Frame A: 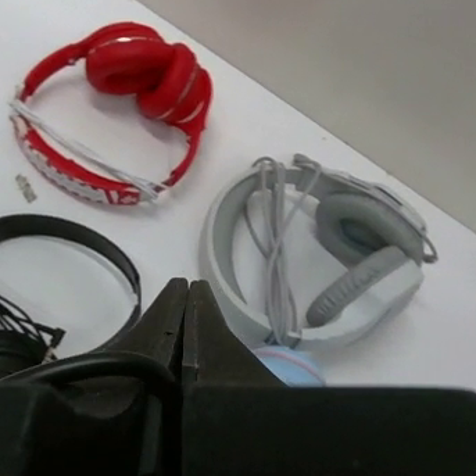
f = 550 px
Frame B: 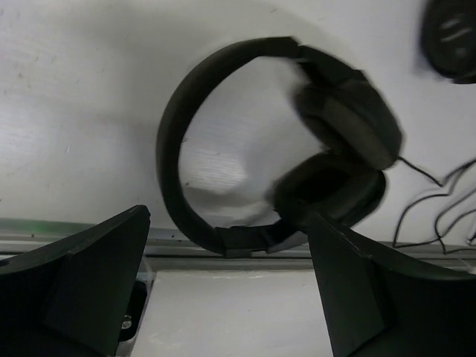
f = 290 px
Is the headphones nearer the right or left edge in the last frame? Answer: right
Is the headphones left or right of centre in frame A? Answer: left
